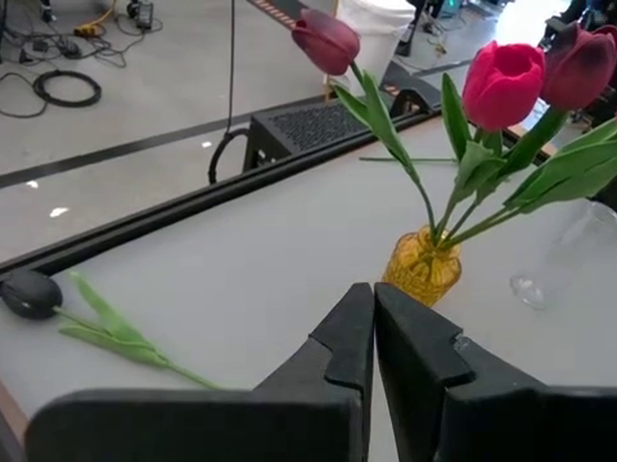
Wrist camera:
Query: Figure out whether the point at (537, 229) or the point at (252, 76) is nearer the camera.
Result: point at (537, 229)
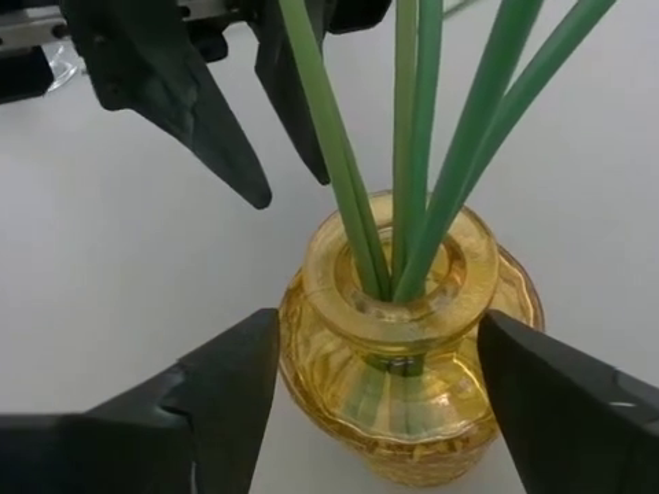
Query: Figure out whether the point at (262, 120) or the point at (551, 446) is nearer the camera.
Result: point at (551, 446)
